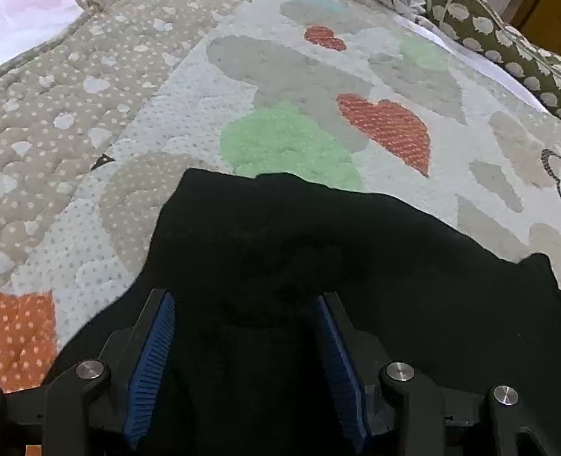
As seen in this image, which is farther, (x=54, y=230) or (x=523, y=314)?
(x=523, y=314)

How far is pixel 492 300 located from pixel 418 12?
0.592m

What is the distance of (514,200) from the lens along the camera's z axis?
0.310 m

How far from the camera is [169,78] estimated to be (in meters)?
0.235

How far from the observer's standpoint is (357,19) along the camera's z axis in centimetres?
40.2

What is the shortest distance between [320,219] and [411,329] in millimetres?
63

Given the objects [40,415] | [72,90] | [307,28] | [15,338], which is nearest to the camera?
[40,415]

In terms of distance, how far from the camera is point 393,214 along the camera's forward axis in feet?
0.580

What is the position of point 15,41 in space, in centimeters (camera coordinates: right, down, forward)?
(-21.0, -15.0, 21.3)

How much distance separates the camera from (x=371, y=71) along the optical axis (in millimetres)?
344

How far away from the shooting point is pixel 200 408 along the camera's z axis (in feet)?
0.361

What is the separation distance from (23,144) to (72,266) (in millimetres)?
82

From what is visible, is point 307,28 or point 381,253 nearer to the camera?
point 381,253

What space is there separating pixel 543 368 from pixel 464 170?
0.188m

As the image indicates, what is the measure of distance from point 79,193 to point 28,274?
0.170 feet

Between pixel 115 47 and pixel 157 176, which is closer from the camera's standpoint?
pixel 157 176

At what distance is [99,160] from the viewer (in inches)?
7.12

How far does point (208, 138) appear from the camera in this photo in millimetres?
216

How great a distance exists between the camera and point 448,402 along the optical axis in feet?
0.244

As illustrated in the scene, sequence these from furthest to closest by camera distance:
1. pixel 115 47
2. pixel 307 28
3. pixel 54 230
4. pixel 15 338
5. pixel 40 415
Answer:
1. pixel 307 28
2. pixel 115 47
3. pixel 54 230
4. pixel 15 338
5. pixel 40 415

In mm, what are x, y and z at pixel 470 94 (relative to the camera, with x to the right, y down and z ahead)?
(244, -163, 402)

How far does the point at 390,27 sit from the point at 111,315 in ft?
1.593

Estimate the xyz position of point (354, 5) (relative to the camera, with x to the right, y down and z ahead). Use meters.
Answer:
(0.115, -0.321, 0.463)
